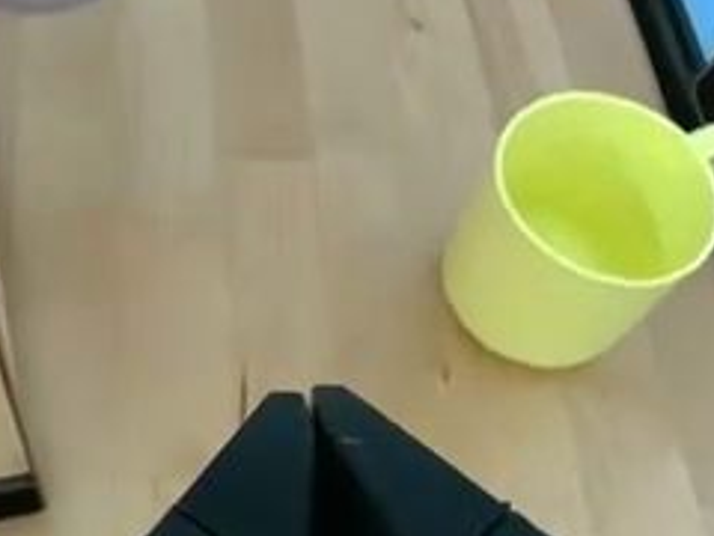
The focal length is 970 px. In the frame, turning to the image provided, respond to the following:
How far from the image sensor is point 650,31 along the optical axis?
563 millimetres

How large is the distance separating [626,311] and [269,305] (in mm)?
145

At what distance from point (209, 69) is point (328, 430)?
41.3 cm

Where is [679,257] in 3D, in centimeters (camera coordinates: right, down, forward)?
(11.8, -0.4, 38.3)

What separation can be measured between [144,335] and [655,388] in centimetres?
22.5

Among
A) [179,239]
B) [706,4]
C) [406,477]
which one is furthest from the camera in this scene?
[706,4]

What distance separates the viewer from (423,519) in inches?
2.97

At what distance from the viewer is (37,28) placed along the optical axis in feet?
1.555

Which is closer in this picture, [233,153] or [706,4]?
[233,153]

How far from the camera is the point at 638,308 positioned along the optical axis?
1.251 ft

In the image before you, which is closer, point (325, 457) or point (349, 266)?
point (325, 457)

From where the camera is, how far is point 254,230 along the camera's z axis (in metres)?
0.442

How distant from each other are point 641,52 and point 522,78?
2.99 inches

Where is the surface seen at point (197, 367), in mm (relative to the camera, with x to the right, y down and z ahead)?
(-68, 42, 402)

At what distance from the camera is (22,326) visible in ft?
1.288

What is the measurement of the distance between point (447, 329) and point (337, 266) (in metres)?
0.056

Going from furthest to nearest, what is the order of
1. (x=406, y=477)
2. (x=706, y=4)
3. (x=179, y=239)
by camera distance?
1. (x=706, y=4)
2. (x=179, y=239)
3. (x=406, y=477)

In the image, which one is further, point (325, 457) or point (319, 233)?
point (319, 233)

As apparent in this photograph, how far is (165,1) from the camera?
0.500 meters

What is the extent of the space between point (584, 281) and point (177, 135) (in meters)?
0.205

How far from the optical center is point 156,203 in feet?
1.435

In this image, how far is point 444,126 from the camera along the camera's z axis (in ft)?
1.632

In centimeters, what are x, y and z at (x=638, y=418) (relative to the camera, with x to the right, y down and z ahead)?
(11.8, 6.5, 43.7)
